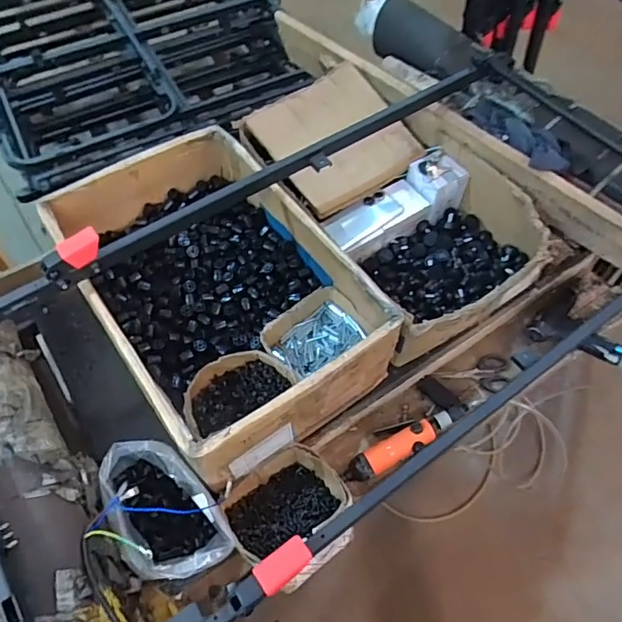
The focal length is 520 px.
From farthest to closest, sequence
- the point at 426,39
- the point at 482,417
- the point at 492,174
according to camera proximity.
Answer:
1. the point at 426,39
2. the point at 492,174
3. the point at 482,417

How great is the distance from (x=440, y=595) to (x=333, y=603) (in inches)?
10.96

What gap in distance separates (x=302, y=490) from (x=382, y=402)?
0.675 ft

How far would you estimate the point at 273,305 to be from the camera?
0.900 m

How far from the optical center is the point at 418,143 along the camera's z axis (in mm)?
1022

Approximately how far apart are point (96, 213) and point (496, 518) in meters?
1.209

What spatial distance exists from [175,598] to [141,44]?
1.698 m

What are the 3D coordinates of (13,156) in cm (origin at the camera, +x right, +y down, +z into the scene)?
(-84.2, -43.7, 148.1)

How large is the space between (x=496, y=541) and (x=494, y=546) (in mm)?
14

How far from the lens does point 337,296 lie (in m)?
0.866

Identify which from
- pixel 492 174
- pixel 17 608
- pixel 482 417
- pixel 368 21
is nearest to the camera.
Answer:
pixel 17 608

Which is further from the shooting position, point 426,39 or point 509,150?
point 426,39

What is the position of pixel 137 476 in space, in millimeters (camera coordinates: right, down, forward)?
(-246, 236, 742)

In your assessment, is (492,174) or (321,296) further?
(492,174)

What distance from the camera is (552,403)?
1.574 m

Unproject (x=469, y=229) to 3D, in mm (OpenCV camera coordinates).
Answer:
(309, -159, 1019)

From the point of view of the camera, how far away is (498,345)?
937 millimetres

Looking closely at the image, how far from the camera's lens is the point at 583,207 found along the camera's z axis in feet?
2.828

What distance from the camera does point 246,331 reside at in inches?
35.01

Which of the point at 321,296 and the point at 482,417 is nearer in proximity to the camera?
the point at 482,417

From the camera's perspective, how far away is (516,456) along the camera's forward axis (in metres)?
1.455

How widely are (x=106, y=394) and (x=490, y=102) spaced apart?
905mm

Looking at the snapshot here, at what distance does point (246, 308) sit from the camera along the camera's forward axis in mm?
908
